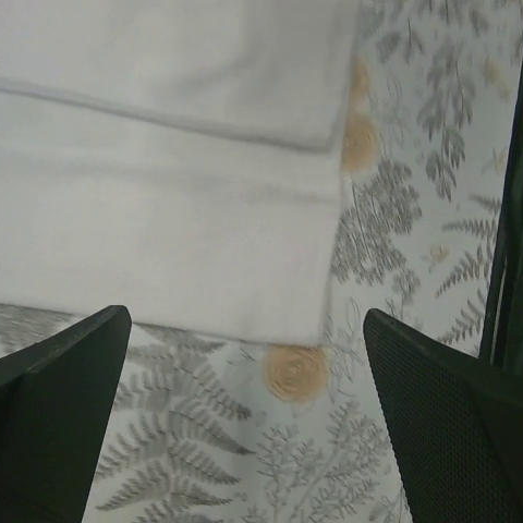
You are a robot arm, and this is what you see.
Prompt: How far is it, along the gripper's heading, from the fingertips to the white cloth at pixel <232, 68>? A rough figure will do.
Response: Still 7 inches.

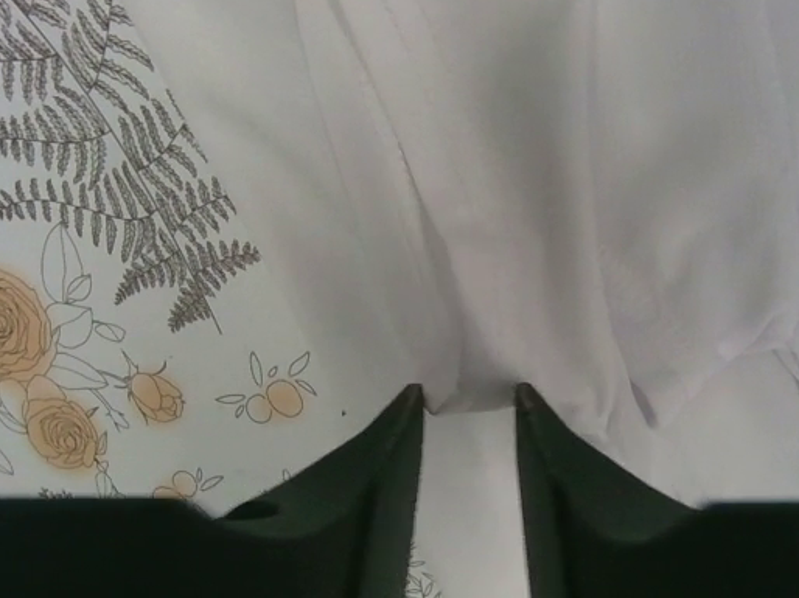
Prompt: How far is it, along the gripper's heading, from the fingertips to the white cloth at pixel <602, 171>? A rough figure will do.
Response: Still 2 inches.

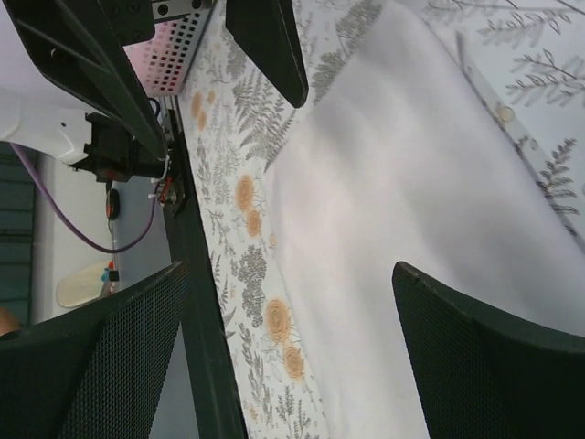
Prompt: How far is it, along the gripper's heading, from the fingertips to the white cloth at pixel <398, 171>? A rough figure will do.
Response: Still 4 inches.

